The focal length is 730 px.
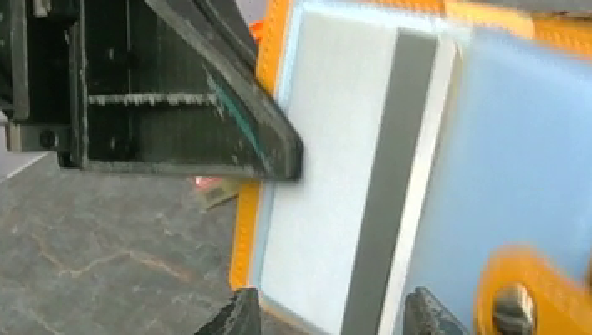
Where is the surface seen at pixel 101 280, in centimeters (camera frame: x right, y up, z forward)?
(-14.6, -8.6, 54.8)

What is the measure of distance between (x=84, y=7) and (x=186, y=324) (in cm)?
28.7

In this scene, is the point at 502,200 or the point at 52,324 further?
the point at 52,324

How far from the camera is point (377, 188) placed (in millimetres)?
186

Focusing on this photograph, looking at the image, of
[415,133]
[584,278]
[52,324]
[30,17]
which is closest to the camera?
[584,278]

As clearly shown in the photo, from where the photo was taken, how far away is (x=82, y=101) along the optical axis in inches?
9.53

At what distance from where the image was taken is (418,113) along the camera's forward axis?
0.573 feet

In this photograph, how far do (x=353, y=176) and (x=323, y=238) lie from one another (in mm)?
21

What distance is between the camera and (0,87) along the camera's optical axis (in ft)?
0.964

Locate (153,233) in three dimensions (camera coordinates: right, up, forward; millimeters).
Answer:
(-111, -53, 571)

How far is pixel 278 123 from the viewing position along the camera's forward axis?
20.7 centimetres

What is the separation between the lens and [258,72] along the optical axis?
8.71 inches

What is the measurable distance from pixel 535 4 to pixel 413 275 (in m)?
0.538

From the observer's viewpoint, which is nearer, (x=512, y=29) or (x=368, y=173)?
(x=512, y=29)

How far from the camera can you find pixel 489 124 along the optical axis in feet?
0.465

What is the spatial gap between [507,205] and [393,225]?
0.051 metres

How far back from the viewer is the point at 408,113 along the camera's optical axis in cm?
17.7

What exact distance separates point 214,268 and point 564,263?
1.367 ft

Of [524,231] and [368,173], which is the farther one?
[368,173]

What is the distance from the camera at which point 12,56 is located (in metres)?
0.273

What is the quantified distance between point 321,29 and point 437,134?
0.050 m

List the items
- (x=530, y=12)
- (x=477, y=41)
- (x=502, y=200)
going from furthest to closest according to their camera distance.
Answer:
(x=530, y=12) → (x=477, y=41) → (x=502, y=200)

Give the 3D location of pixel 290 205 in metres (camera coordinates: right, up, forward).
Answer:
(-0.001, -0.011, 0.212)
